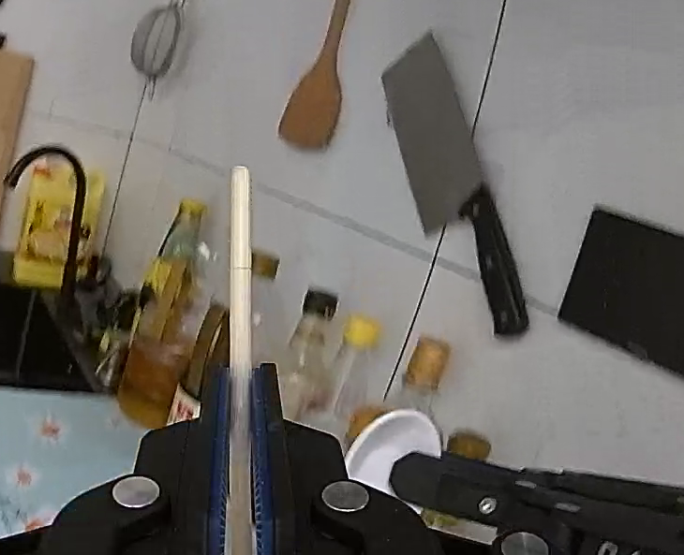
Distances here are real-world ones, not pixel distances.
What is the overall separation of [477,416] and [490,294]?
10.2 cm

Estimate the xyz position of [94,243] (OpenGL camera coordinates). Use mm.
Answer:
(-475, 62, -1041)

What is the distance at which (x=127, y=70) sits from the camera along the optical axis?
3.381 feet

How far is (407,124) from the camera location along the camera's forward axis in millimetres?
543

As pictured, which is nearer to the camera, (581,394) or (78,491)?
(581,394)

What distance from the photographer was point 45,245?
3.191ft

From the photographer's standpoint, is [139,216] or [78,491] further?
[139,216]

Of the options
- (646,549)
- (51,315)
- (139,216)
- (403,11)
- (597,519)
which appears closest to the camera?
(646,549)

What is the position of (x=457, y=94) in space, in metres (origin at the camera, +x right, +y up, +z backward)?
(0.109, 0.163, -0.501)

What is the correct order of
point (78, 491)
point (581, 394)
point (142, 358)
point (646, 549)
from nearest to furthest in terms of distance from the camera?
point (646, 549)
point (581, 394)
point (78, 491)
point (142, 358)

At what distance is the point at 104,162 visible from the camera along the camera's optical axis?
1071mm

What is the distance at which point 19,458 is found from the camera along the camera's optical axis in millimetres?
503

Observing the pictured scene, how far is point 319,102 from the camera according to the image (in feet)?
2.119

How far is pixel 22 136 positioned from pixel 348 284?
74.4 cm

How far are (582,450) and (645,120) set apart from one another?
245mm

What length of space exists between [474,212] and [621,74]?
16.8cm

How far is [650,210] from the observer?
375mm

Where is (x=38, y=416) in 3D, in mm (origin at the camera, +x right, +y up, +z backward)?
(-346, -168, -594)

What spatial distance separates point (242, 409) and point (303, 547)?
0.048 m

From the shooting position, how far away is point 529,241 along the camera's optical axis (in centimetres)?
44.9

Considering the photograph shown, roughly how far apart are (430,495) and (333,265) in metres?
0.437

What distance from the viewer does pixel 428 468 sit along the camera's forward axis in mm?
194

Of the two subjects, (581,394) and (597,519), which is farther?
(581,394)
